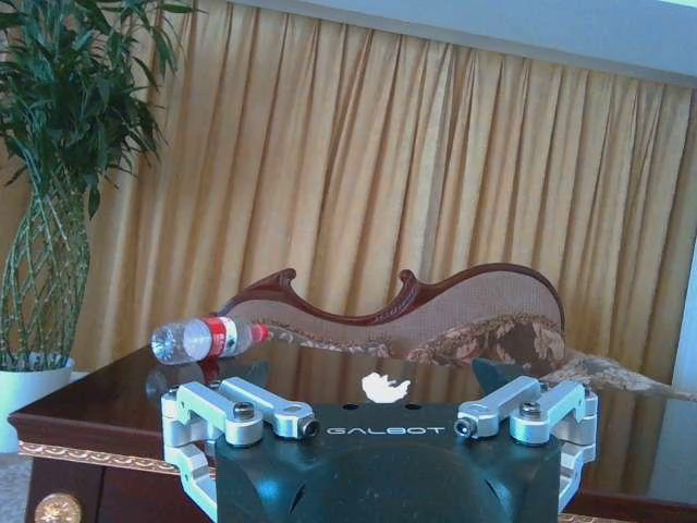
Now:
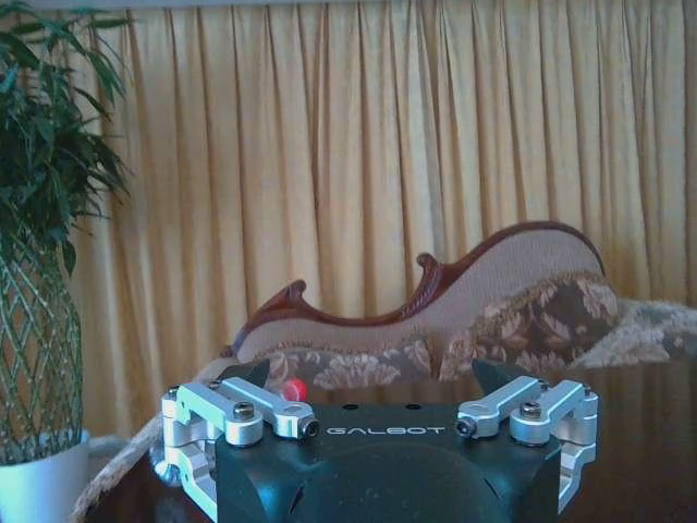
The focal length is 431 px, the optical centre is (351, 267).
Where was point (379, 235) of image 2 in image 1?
[373, 247]
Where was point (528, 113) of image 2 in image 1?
[532, 168]
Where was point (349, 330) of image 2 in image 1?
[324, 322]
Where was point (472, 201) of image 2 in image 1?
[464, 234]
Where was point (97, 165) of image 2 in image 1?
[137, 127]
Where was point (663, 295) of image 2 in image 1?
[620, 360]
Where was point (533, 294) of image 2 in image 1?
[491, 326]
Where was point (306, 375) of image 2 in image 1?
[276, 349]
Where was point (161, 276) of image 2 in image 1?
[169, 239]
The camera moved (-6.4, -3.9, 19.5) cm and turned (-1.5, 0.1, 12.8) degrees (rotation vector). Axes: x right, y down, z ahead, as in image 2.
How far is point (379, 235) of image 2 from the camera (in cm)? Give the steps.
In image 1: (373, 247)
Lens distortion: small
Corrected for the turn = (373, 247) rotated by (1.5, -0.1, -12.8) degrees = (366, 231)
Disparity in x = 366 - 379 = -13 px
Pixels from centre = 366 - 351 = 15 px
Depth = (focal length · move right - pixels from centre · move ahead) / disparity = (431 · (-6.4) - 15 · 19.5) / (-13) = (-2758.4 - 292.5) / (-13) = -3050.9 / (-13) = 234.7 cm
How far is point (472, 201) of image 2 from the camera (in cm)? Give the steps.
In image 1: (464, 234)
Lens distortion: small
Corrected for the turn = (464, 234) rotated by (1.5, -0.1, -12.8) degrees = (452, 199)
Disparity in x = 452 - 472 = -20 px
Pixels from centre = 452 - 351 = 101 px
Depth = (focal length · move right - pixels from centre · move ahead) / disparity = (431 · (-6.4) - 101 · 19.5) / (-20) = (-2758.4 - 1969.5) / (-20) = -4727.9 / (-20) = 236.4 cm
